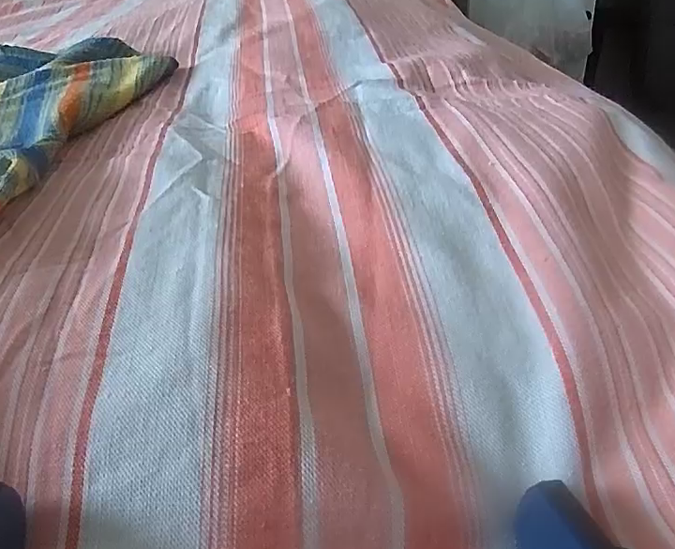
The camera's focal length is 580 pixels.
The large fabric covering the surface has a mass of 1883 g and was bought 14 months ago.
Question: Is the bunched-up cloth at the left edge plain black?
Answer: No, the cloth at the left edge is multicoloured, with blue, yellow, green and orange in it.

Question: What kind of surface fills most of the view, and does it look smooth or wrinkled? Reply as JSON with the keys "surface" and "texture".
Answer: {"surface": "striped fabric", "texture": "wrinkled"}

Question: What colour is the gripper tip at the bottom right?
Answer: The gripper tip at the bottom right is blue.

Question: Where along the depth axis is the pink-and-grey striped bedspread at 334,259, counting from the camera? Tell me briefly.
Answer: Roughly 5.7 inches from the viewpoint.

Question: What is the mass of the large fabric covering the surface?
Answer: The large fabric has a mass of 1883 g.

